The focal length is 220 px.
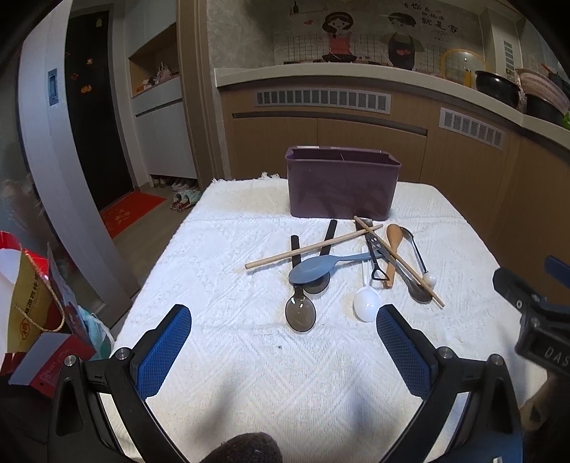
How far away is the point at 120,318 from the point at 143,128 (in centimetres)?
170.4

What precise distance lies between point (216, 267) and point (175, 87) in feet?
5.139

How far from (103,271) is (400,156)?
49.68 inches

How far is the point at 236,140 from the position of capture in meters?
1.036

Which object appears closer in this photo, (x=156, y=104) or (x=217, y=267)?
(x=217, y=267)

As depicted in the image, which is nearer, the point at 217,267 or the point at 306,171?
the point at 217,267

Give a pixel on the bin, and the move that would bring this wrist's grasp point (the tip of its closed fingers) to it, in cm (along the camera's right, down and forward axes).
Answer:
[342, 182], offset (9.4, -13.1, 20.2)

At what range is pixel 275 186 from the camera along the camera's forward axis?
48.8 centimetres

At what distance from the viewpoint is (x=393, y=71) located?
0.514 metres

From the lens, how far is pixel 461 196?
660 mm

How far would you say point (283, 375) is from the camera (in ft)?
0.588

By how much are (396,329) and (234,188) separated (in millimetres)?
471

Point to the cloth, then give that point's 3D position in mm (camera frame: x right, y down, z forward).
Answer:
(249,356), at (-34, 113, 195)

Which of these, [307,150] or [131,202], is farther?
[131,202]

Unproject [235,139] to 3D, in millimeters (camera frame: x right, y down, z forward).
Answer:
(-253, -536, 1035)

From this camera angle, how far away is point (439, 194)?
447mm

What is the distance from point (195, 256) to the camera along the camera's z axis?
1.037ft

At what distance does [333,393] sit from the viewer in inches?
6.33

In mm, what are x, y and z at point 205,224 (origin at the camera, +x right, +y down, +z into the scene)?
(-144, -33, 384)
